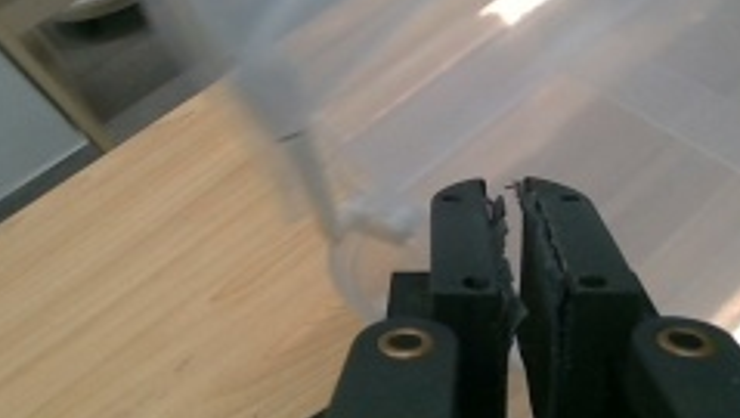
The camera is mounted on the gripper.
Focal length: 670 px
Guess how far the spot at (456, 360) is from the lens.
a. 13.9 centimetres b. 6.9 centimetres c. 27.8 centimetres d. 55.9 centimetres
b
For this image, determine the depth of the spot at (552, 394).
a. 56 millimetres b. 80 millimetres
b
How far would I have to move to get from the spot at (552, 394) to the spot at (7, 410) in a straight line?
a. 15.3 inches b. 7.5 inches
a
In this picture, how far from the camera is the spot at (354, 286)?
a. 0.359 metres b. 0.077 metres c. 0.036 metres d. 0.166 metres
a
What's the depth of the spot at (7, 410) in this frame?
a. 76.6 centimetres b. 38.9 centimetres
b
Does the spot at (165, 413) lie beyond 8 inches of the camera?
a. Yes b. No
a
